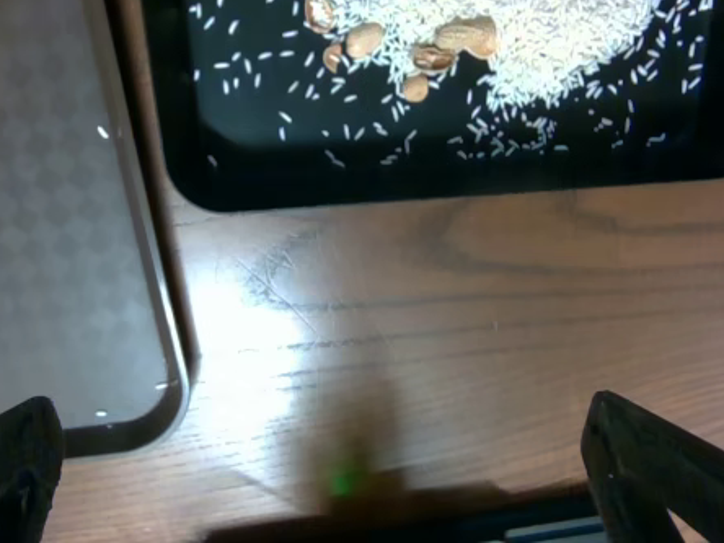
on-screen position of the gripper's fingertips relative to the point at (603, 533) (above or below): Above.
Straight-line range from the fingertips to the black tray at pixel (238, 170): 19.3 centimetres.
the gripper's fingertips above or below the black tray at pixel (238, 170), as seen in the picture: Below.
